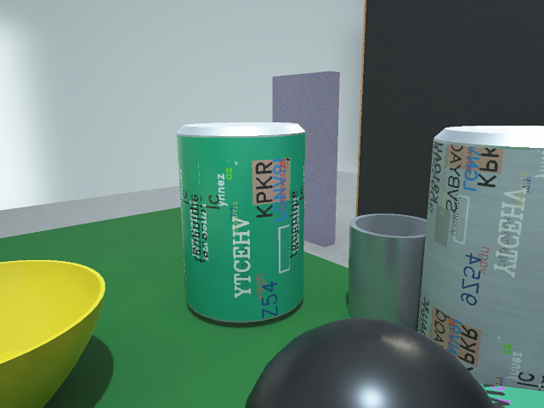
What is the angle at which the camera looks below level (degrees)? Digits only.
13
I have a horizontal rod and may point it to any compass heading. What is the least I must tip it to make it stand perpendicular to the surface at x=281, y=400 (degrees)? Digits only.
40
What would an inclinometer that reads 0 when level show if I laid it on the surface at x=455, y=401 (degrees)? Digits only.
37
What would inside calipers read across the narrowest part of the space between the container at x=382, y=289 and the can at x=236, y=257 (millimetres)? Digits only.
27
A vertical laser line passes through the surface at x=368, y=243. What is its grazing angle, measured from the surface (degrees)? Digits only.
1
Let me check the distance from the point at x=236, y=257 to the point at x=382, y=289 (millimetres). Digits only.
78
